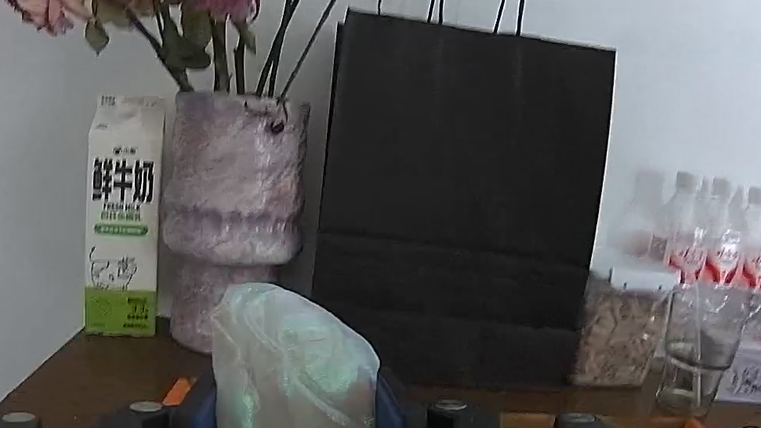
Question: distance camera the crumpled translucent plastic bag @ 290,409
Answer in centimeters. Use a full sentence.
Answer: From where the picture was taken, the crumpled translucent plastic bag @ 290,409 is about 12.9 cm away.

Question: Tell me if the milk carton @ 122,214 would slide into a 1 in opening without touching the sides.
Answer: No.

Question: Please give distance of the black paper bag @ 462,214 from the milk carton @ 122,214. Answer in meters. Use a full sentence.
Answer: The distance separating the black paper bag @ 462,214 and the milk carton @ 122,214 is roughly 0.312 m.

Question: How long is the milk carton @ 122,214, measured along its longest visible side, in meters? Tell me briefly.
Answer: At its longest, the milk carton @ 122,214 measures roughly 0.236 m.

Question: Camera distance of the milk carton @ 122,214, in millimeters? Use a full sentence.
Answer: Measured from the camera, the milk carton @ 122,214 is 536 mm away.

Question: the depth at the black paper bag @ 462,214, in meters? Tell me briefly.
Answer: The black paper bag @ 462,214 sits 0.502 m from the camera.

